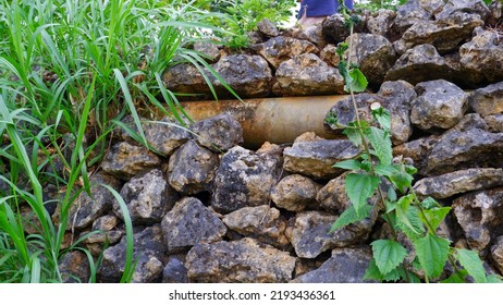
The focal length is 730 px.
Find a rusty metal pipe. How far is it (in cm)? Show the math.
Location: (271, 117)
Opposite edges: (184, 108), (345, 97)
Size in pixels = sqrt((345 - 184)^2 + (108 - 97)^2) = 161 px
Real size ≈ 48.4 cm
Distance from the camera = focal length * real size / size in pixels = 730 * 48.4 / 161 = 219.5 cm
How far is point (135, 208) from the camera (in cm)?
206.3
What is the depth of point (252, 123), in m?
2.219
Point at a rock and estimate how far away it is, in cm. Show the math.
Location: (238, 263)
Opposite edges: (186, 261), (294, 265)
Size in pixels = sqrt((294 - 186)^2 + (265 - 261)^2) = 108 px
Real size ≈ 27.9 cm
Distance from the camera = focal length * real size / size in pixels = 730 * 27.9 / 108 = 188.6 cm
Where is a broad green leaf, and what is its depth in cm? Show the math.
Location: (432, 254)
Opposite edges: (429, 233), (434, 277)
Size in pixels = sqrt((434 - 429)^2 + (277 - 233)^2) = 44 px
Real size ≈ 9.7 cm
Distance from the camera = focal length * real size / size in pixels = 730 * 9.7 / 44 = 160.9 cm
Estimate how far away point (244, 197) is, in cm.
199.9
